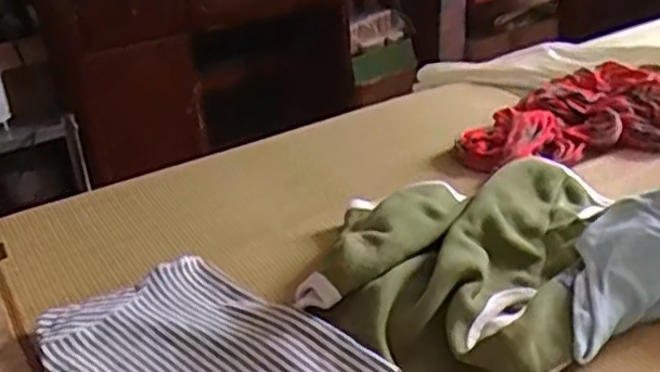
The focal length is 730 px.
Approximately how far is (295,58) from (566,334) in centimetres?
130.5

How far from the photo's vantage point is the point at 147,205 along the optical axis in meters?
0.911

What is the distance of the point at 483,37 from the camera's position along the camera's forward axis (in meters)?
2.058

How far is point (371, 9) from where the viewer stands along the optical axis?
190.0 cm

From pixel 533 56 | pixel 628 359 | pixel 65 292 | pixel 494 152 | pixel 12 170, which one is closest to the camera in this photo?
pixel 628 359

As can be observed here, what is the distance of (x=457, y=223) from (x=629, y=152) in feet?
1.228

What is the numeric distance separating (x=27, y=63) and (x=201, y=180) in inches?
27.44

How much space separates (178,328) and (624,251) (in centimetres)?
42.5

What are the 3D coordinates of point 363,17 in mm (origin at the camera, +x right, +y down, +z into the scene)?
(85, -429, 1874)

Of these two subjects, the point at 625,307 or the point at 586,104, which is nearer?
the point at 625,307

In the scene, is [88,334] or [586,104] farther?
[586,104]

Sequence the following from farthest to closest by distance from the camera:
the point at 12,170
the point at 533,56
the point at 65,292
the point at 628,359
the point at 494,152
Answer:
the point at 12,170
the point at 533,56
the point at 494,152
the point at 65,292
the point at 628,359

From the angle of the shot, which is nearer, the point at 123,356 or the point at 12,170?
the point at 123,356

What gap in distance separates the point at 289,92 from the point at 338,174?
33.77 inches

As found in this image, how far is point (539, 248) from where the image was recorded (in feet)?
2.467

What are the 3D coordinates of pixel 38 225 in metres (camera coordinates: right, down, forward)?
(-0.365, 0.049, 0.904)

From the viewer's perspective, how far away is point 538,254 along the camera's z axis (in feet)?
2.441

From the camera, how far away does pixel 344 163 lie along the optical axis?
3.449 feet

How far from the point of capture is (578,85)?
1.102m

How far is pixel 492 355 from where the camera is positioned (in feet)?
2.004

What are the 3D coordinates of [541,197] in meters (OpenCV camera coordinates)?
(0.235, 0.013, 0.819)

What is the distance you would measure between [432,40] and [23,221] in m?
1.352

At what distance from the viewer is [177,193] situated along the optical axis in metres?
0.936
